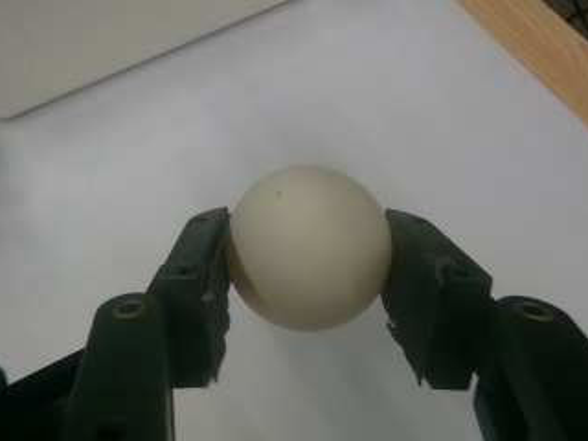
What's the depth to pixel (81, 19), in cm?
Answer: 21.6 cm.
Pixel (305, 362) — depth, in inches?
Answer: 8.7 in.
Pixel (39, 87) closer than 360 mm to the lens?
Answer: Yep.
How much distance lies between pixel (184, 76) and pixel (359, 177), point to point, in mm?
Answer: 142 mm.
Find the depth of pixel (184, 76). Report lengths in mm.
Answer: 278 mm.
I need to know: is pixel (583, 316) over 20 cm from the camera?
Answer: Yep.
